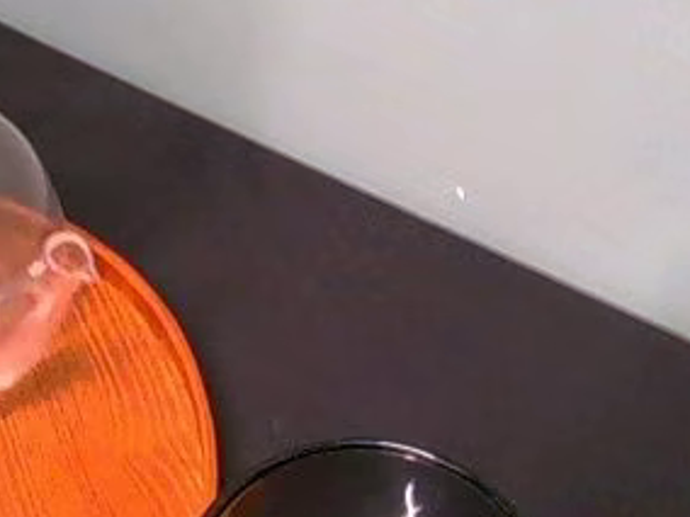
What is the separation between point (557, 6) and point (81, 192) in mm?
227

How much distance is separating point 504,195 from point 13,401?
0.703 ft

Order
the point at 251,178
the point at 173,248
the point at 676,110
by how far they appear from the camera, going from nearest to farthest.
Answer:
the point at 676,110, the point at 173,248, the point at 251,178

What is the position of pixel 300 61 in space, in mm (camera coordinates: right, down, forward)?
(-21, -90, 441)

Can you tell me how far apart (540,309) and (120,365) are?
0.563ft

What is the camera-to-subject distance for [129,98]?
51.0cm

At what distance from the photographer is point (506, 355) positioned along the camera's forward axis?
1.229 feet

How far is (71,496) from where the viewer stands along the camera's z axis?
0.307 meters

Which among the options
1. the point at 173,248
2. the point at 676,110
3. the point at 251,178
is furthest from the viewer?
the point at 251,178

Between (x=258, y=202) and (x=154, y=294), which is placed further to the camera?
(x=258, y=202)

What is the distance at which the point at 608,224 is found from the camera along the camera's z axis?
1.267 ft

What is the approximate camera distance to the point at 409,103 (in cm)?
41.4

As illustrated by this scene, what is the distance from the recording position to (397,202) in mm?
448

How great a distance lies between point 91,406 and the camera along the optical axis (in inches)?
13.28

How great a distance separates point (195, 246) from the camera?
41.6 cm

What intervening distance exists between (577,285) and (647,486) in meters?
0.106

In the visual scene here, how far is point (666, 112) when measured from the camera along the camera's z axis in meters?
0.348

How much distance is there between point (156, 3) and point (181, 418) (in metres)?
0.237

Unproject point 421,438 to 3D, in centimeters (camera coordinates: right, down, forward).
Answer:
(2.7, 6.4, 34.0)

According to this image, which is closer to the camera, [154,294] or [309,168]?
[154,294]

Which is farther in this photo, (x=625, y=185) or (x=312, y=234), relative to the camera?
(x=312, y=234)

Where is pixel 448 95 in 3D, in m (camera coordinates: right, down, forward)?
(0.043, -0.067, 0.401)
